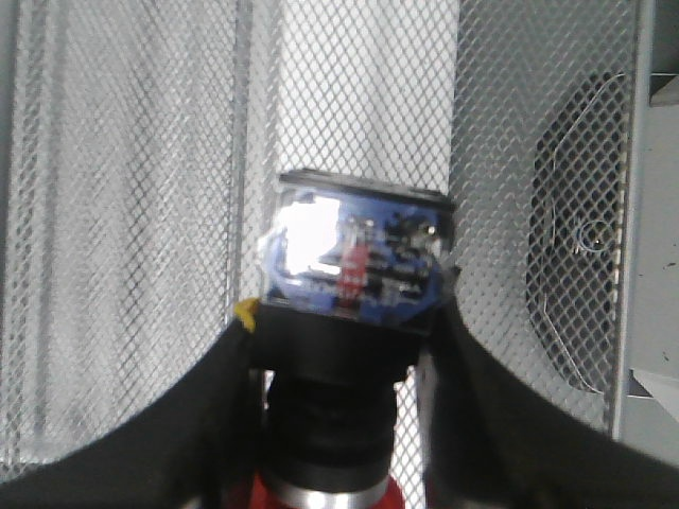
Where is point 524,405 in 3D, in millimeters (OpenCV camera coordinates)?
(27, 26, 77)

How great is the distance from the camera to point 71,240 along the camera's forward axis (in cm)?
26.6

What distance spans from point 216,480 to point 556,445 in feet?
0.159

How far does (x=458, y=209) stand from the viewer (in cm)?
25.7

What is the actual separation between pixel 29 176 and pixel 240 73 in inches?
4.72

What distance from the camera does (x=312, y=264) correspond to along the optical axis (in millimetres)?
104

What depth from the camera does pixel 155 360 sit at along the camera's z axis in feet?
0.868

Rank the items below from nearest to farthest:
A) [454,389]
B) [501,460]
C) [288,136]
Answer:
1. [501,460]
2. [454,389]
3. [288,136]

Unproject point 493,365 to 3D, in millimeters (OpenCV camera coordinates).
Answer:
(27, 23, 90)

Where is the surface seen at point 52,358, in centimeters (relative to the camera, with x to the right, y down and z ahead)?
(-15.0, 6.7, 27.3)

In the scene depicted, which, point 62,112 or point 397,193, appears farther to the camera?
point 62,112

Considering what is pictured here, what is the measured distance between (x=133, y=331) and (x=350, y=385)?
0.195 meters

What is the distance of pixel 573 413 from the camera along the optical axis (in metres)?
0.247

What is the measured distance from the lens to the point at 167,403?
80 millimetres

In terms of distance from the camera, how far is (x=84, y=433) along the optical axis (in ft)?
0.912

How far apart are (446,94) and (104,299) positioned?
19.8cm

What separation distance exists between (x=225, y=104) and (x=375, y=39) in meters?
0.080

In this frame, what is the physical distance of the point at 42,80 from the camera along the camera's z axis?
0.855 feet

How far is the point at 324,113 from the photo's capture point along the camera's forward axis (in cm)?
25.7

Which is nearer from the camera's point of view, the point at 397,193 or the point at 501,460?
the point at 501,460

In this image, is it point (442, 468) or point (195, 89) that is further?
point (195, 89)

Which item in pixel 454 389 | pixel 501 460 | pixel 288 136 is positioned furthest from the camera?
pixel 288 136

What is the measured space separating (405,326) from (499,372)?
2.3 centimetres
